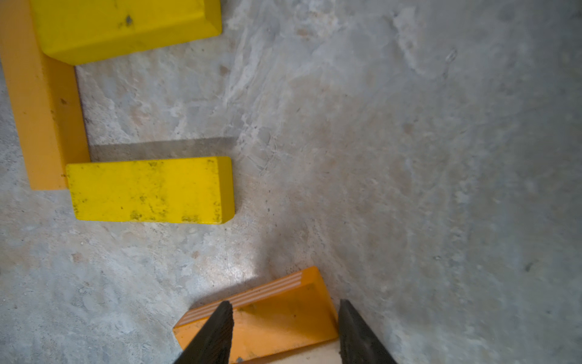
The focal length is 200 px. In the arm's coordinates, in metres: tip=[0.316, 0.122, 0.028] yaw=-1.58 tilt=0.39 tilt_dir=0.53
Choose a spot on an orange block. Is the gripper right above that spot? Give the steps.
Orange block: at (276, 314)
Where the gripper would land: (284, 307)
Gap right in the image ≈ -0.003 m
Gap up in the image ≈ -0.004 m
Image right, in the arm's axes = (cos(yaw), sin(yaw)) = (cos(-1.58), sin(-1.58)) = (-0.009, -1.000)
Image up, in the arm's axes = (-sin(yaw), cos(yaw)) = (1.000, -0.009)
Move = gap right × image right + gap up × image up = -0.003 × (-0.009, -1.000) + (-0.004) × (1.000, -0.009) = (-0.004, 0.003) m
Goal = tip + move = (0.316, 0.122) + (-0.004, 0.003) = (0.312, 0.125) m
Distance to move = √((-0.004)² + 0.003²) = 0.005 m
Lined up (within 0.02 m)? 0.005 < 0.02, so yes
